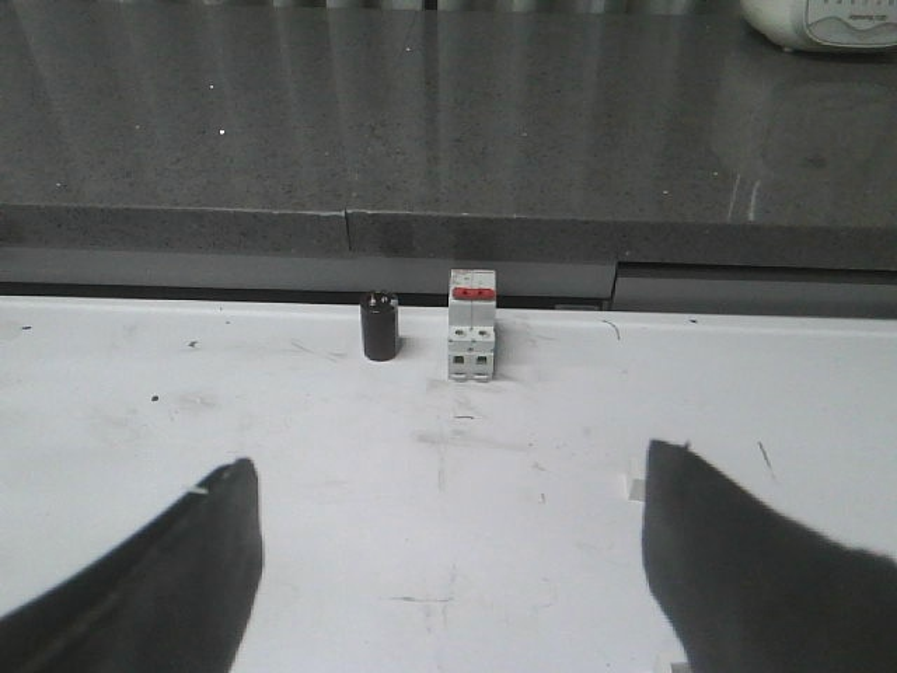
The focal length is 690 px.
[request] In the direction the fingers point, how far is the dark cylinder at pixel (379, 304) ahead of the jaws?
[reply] 405 millimeters.
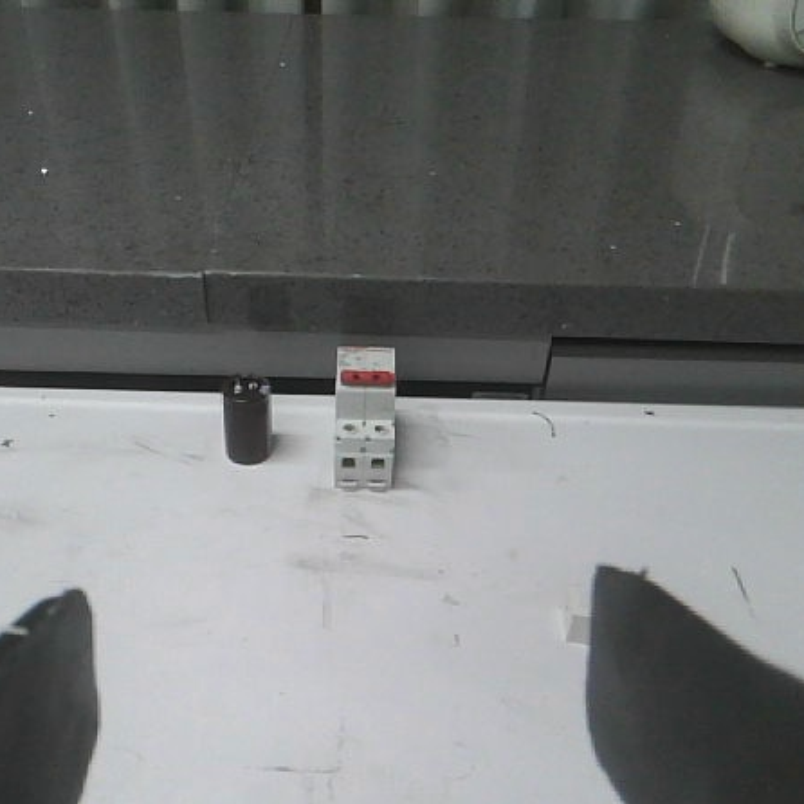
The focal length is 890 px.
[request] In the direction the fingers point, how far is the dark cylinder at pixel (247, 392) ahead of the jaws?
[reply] 407 millimeters.
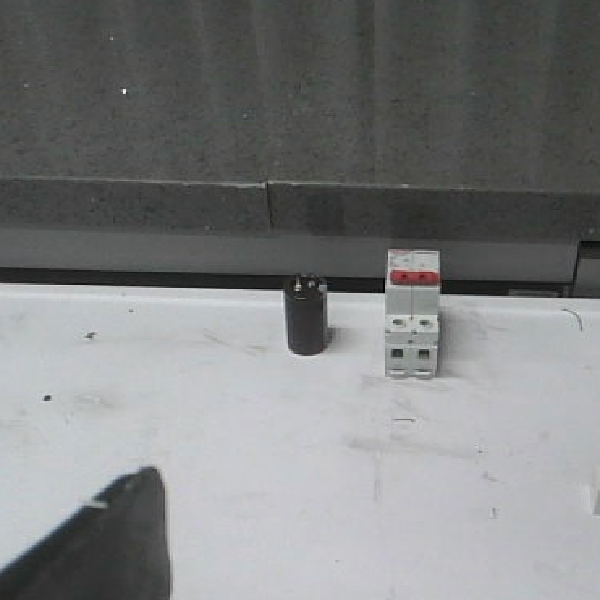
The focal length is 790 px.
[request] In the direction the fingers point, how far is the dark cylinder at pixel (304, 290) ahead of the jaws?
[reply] 406 millimeters.
